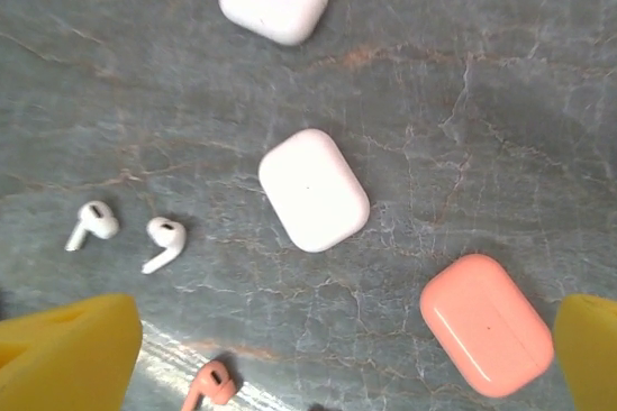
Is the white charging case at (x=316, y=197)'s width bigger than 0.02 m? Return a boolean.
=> true
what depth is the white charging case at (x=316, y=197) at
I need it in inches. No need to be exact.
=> 9 in
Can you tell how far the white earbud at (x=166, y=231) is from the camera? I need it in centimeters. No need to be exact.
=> 23 cm
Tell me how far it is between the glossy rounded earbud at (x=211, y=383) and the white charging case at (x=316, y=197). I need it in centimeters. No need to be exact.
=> 11 cm
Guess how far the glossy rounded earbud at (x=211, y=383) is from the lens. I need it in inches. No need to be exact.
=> 9 in
